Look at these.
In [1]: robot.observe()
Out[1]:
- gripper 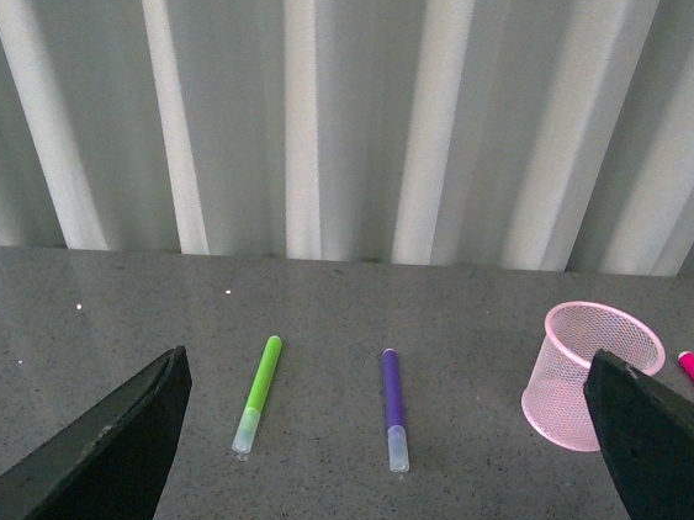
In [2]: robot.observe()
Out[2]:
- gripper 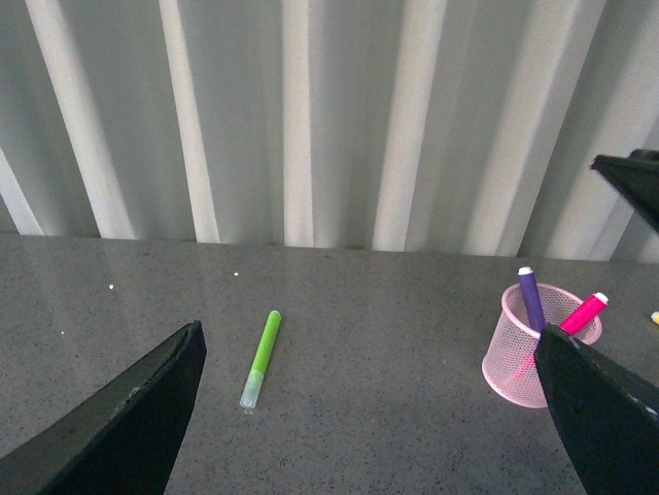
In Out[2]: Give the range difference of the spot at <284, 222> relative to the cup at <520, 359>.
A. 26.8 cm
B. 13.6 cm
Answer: A
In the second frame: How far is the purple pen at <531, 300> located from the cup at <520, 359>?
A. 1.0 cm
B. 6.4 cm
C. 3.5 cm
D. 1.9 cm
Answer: B
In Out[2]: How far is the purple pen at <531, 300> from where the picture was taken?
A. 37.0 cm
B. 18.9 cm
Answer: A
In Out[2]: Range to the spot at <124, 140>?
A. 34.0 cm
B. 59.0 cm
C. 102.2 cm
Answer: B
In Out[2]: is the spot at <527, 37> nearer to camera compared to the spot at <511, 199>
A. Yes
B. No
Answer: A
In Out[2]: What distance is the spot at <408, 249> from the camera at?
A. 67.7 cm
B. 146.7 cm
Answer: A
